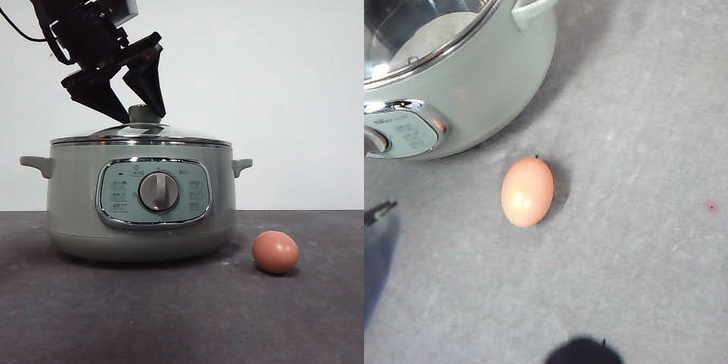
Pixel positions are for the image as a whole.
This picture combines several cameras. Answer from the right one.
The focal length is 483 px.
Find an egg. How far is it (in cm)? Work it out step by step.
Pixel: (527, 192)
Opposite edges: (527, 157), (527, 226)
Span in the image = 226 - 157 = 69 px
Actual span ≈ 5.6 cm
Depth = focal length · actual span / span in the image = 483 · 5.6 / 69 = 39.2 cm
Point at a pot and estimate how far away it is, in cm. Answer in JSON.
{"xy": [495, 74], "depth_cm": 38.0}
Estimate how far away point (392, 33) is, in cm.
49.5
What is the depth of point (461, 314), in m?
0.385
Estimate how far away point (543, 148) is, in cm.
44.1
